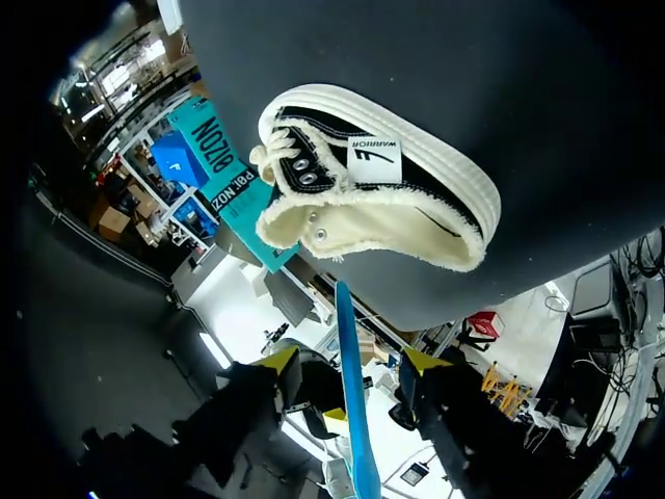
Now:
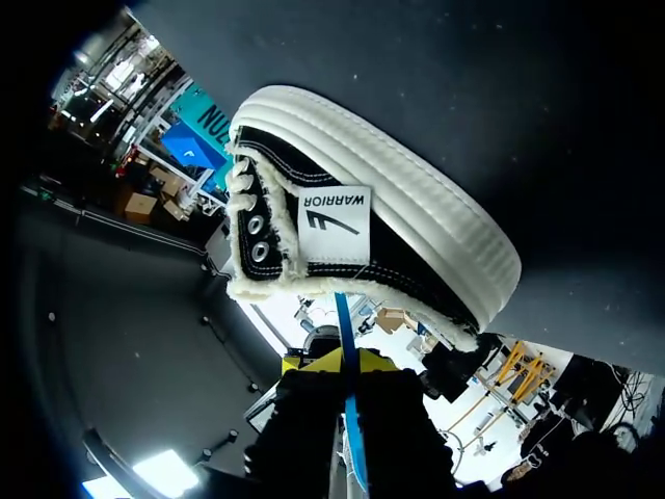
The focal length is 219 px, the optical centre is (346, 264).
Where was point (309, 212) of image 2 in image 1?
[356, 150]
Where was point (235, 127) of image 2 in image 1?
[276, 107]
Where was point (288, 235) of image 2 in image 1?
[336, 166]
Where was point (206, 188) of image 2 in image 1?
[177, 216]
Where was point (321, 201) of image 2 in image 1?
[366, 144]
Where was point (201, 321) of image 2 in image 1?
[164, 354]
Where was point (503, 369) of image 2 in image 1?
hidden
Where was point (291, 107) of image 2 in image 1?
[335, 95]
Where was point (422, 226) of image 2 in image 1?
[435, 161]
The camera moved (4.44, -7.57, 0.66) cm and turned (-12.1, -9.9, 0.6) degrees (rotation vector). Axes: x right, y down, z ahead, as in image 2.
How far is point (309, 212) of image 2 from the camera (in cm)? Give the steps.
In image 1: (356, 150)
Lens distortion: too large to triangulate
Depth by eye ≈ 10.3 cm
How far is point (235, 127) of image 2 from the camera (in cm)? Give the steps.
In image 1: (276, 107)
Lens distortion: too large to triangulate
Depth by eye ≈ 13.3 cm
